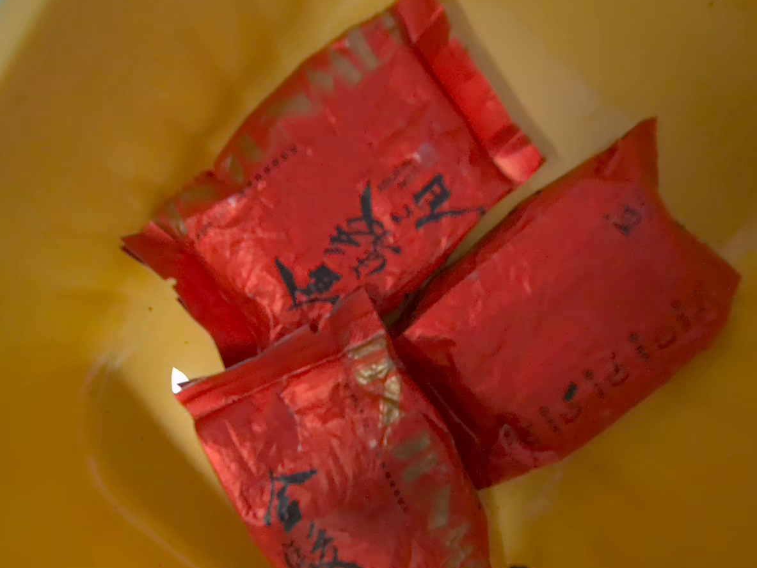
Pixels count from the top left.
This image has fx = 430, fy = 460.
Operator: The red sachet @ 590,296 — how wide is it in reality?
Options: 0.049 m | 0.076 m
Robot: 0.076 m
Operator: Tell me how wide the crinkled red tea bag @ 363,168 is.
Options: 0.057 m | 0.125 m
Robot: 0.057 m
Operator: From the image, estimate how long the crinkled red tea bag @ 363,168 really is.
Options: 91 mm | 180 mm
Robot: 91 mm
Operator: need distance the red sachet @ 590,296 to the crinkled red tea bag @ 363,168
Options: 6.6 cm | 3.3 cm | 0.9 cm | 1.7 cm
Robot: 6.6 cm
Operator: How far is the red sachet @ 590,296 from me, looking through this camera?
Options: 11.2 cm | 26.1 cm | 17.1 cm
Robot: 11.2 cm
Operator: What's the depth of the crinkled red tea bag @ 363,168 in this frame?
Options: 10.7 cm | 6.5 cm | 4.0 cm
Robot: 10.7 cm
